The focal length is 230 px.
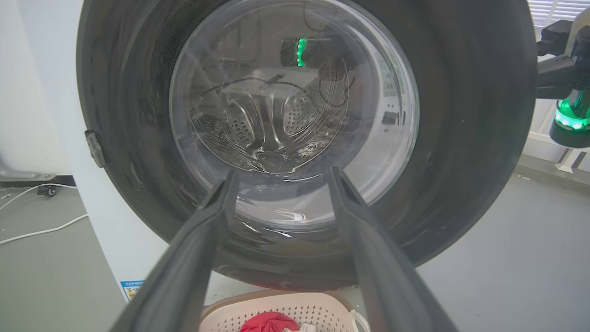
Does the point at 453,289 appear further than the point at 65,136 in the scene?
Yes

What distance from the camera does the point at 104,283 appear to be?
22.40 inches

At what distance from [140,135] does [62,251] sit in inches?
26.30

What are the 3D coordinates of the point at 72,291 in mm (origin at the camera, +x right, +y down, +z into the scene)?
(-557, 333, 539)

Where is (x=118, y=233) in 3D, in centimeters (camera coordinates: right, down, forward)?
(-29.8, 12.5, 37.6)

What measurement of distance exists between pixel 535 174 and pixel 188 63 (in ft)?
6.42

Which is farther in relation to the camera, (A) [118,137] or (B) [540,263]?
(B) [540,263]

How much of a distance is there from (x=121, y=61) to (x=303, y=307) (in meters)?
0.52

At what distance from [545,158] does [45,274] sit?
248.4 centimetres

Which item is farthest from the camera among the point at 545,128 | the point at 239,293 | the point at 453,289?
the point at 545,128

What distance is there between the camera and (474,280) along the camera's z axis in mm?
668

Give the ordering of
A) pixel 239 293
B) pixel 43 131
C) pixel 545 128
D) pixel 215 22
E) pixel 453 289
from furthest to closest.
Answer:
pixel 545 128 > pixel 43 131 > pixel 453 289 > pixel 239 293 > pixel 215 22

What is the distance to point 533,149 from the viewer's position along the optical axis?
1430 millimetres

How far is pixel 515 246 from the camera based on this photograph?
0.80 m

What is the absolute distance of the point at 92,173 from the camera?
31.9 centimetres

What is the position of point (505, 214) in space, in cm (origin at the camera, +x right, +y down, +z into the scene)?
(95.0, 24.3, 97.2)

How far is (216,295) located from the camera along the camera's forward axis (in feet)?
1.61

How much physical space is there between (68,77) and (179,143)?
148 millimetres

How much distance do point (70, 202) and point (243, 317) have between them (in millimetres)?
846

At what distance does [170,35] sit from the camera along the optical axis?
265 millimetres

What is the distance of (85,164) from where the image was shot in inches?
12.24

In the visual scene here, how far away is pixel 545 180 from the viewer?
1.27 metres

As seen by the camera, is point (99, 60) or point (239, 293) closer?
point (99, 60)
